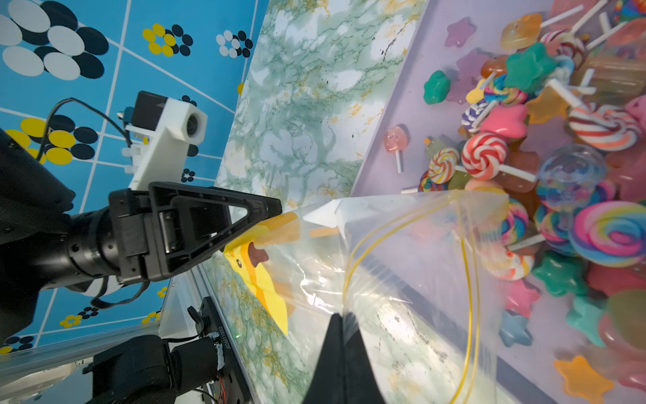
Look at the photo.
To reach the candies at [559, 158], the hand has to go right.
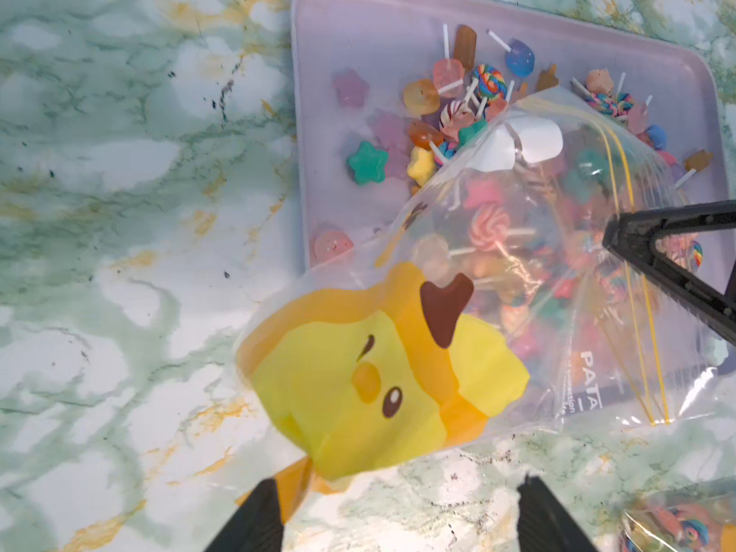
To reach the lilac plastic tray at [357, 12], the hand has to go left.
